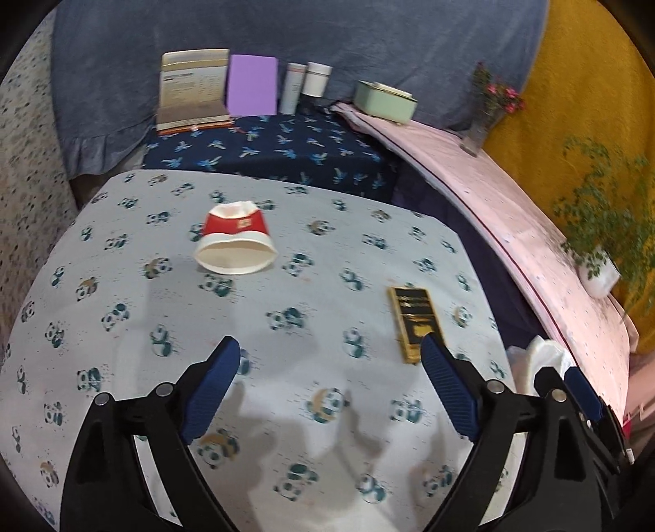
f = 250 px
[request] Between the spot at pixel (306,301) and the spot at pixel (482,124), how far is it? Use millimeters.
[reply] Just about 1097 mm.
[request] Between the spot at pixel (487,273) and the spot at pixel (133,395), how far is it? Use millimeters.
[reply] Just about 733 mm.
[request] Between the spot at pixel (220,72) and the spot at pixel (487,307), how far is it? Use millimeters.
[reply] Just about 897 mm.
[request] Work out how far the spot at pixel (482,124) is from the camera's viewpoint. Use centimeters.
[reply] The depth is 81.6 cm.
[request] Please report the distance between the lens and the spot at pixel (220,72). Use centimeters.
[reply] About 54.4 cm from the camera.
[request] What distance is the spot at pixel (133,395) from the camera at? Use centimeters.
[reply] It's roughly 14.7 cm from the lens.
